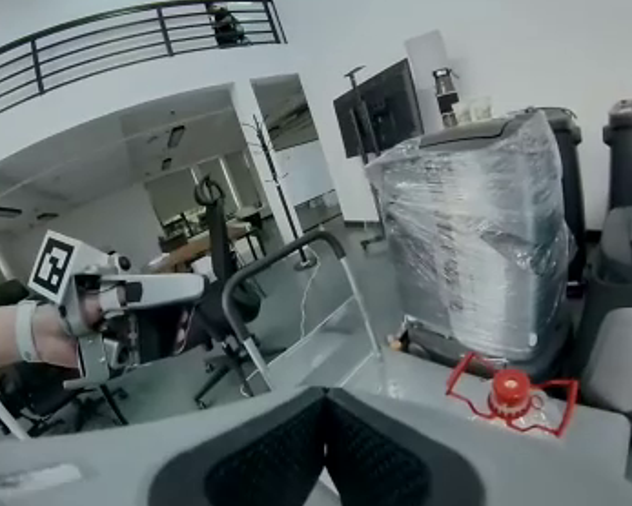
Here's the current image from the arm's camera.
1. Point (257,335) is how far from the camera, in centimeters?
roughly 209.9 cm
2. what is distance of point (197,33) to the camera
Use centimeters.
roughly 289.0 cm
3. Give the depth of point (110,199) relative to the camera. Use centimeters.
roughly 467.0 cm
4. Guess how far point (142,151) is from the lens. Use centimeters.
roughly 446.6 cm
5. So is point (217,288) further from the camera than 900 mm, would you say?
yes
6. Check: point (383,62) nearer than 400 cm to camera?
yes
